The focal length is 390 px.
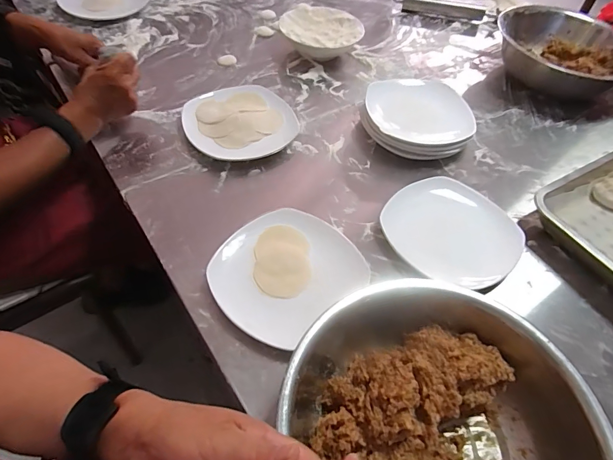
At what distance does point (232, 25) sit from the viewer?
0.88 metres

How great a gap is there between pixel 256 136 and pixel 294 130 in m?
0.07

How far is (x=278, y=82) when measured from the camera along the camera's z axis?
0.76 meters

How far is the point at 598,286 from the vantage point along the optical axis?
0.52 m

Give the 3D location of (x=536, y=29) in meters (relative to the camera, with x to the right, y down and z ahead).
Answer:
(0.497, -0.433, 0.851)

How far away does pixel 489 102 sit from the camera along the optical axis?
30.15 inches

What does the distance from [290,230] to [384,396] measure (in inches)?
9.79

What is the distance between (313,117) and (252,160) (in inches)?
6.22

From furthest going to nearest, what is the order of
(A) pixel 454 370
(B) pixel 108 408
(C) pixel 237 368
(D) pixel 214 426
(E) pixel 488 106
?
(E) pixel 488 106 → (C) pixel 237 368 → (A) pixel 454 370 → (B) pixel 108 408 → (D) pixel 214 426

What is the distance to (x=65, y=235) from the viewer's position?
590 millimetres

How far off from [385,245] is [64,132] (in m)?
0.47

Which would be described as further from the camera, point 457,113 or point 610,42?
point 610,42

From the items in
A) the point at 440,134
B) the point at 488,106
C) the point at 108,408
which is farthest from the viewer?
the point at 488,106

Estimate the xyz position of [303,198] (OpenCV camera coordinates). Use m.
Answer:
(-0.005, -0.046, 0.576)

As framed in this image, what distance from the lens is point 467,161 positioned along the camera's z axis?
25.78 inches

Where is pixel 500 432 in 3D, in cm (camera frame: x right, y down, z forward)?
(19.8, 20.7, 39.7)

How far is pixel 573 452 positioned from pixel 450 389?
0.12 meters

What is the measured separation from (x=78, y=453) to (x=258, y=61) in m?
0.72

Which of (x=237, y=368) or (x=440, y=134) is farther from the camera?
(x=440, y=134)

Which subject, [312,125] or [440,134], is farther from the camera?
[312,125]

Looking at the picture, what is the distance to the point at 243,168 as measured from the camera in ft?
2.01

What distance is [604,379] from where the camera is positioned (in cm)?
44.5

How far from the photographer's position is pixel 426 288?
0.41m
